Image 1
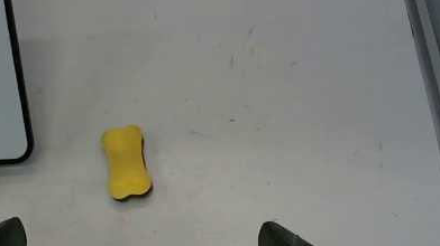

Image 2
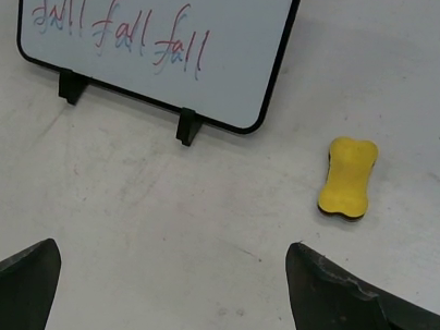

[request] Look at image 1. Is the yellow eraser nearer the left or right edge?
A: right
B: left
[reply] B
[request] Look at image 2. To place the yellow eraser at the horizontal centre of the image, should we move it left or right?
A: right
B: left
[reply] B
